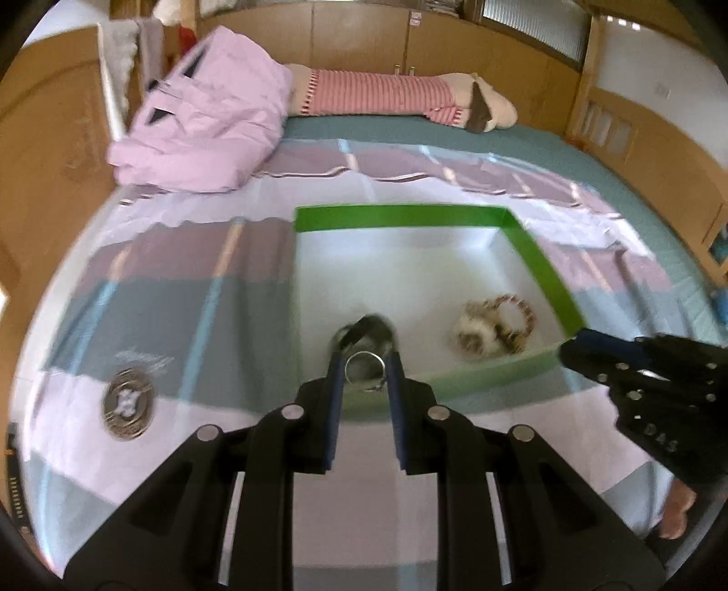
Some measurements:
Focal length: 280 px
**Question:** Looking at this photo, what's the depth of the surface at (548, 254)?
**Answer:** 374 mm or so.

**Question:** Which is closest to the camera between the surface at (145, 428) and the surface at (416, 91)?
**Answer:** The surface at (145, 428) is the nearer one.

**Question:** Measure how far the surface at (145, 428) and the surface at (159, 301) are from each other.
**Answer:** Roughly 160 mm.

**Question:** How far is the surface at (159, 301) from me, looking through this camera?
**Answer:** Roughly 282 mm.

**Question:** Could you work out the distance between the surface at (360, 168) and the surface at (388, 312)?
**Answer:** Approximately 339 mm.

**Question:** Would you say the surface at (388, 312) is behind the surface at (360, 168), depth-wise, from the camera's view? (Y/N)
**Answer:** N

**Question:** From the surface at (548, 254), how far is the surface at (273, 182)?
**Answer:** Somewhere around 493 mm.

